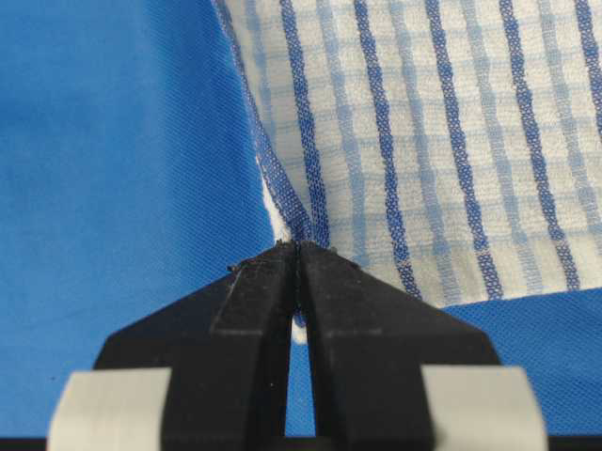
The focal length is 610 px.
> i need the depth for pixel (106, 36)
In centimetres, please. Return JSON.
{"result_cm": 25.7}
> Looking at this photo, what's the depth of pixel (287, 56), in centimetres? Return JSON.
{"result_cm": 22.9}
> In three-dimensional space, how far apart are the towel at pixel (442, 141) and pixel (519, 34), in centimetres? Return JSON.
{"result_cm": 4.8}
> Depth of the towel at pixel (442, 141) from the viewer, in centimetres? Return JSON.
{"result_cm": 22.3}
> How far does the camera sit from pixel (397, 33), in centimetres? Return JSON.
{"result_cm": 22.7}
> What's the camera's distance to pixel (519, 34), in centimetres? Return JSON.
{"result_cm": 22.2}
